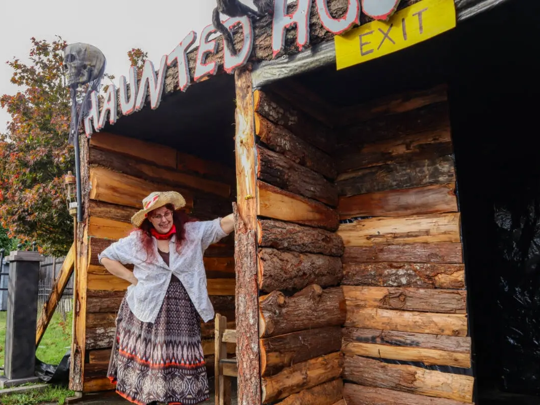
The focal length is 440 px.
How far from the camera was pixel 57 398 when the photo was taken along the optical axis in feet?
15.4

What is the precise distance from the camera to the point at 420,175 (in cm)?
369

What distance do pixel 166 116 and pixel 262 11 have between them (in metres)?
1.76

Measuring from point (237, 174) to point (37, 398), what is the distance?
3.49 meters

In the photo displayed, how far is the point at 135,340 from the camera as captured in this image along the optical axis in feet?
11.9

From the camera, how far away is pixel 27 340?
17.2 feet

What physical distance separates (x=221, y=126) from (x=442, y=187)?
250cm

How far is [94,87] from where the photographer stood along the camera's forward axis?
15.9 feet

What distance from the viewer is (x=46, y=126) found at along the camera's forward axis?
1037 centimetres

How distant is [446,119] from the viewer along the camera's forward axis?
3637mm

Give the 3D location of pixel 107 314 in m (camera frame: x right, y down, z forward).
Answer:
(-1.77, 1.21, 4.77)

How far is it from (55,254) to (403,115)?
10.6 m

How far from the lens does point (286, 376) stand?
3.12m

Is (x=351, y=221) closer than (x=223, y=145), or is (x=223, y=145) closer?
(x=351, y=221)

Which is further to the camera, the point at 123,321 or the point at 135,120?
the point at 135,120

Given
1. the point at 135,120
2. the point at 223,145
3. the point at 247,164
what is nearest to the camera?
the point at 247,164

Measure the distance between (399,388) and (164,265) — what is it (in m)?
2.16

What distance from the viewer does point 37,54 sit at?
11133 mm

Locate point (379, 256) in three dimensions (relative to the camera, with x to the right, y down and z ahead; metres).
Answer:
(0.96, 0.47, 3.79)

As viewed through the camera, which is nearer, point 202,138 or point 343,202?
point 343,202

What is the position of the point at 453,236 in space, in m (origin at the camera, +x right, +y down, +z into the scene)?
(1.46, 0.27, 3.44)

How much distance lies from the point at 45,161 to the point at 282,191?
330 inches

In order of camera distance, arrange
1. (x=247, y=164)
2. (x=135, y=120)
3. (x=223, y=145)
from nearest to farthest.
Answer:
(x=247, y=164), (x=135, y=120), (x=223, y=145)
